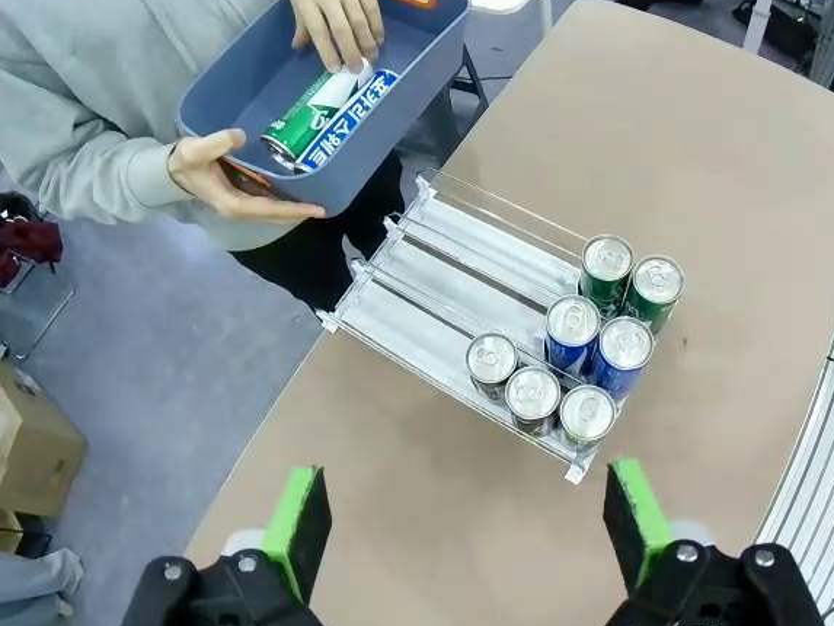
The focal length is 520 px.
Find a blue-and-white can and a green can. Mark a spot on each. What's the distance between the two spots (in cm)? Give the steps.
Blue-and-white can: pixel (574, 319), depth ≈ 48.6 cm
Green can: pixel (658, 280), depth ≈ 48.9 cm
Gap across the image ≈ 9.4 cm
Depth gap = 48.9 - 48.6 = 0.3 cm
Straight-line distance = √(gap across the image² + depth gap²) = √(9.4² + 0.3²) = 9.4 cm
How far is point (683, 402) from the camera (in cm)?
57.6
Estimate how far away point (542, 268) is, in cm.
65.9
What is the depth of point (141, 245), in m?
1.956
